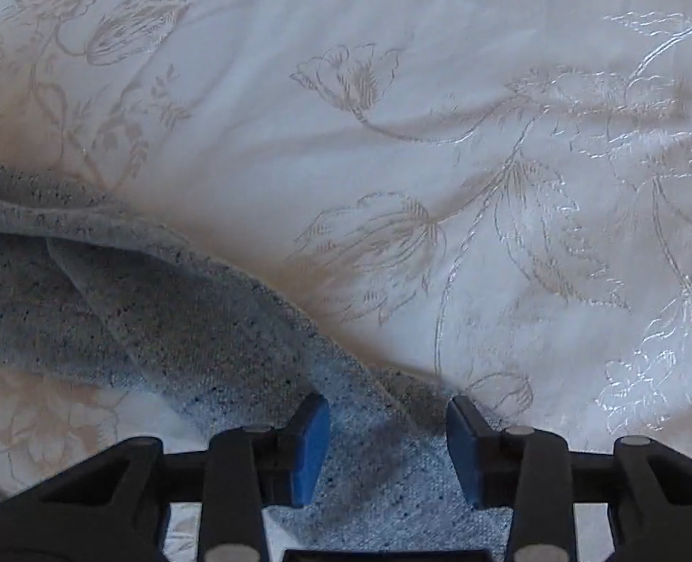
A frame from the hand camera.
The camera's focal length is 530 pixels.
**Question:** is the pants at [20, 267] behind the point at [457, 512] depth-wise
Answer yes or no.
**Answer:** Yes

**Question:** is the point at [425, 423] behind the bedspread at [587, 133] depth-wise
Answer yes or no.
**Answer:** No

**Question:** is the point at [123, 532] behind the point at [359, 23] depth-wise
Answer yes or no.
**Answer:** No

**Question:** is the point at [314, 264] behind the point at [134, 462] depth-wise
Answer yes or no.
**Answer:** Yes

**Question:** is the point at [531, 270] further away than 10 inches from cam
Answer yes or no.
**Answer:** No

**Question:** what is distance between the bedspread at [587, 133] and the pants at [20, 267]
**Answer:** 9.7 inches

